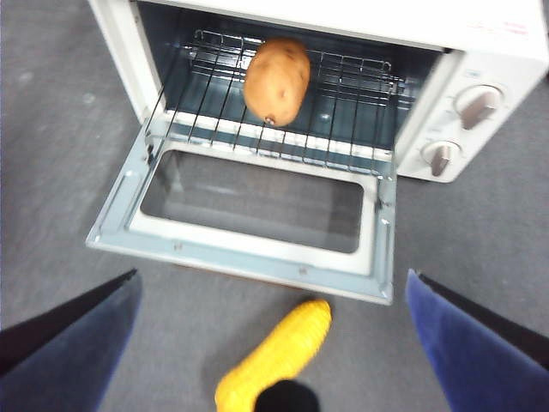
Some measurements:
The yellow fruit lies ahead of the gripper tips, along the gripper axis, by 145 millimeters.
To line the gripper up with the yellow fruit, it should move 2 millimeters left and 166 millimeters down.
